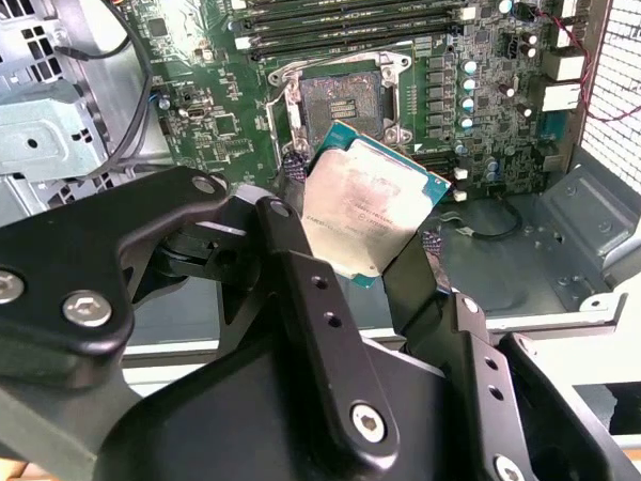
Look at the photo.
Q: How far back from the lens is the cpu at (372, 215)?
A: 5.6 in
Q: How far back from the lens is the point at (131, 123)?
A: 11.2 in
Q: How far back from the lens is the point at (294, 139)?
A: 13.1 in
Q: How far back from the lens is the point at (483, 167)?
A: 13.5 in
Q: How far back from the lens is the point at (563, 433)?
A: 3.5 in
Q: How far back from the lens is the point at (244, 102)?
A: 12.6 in
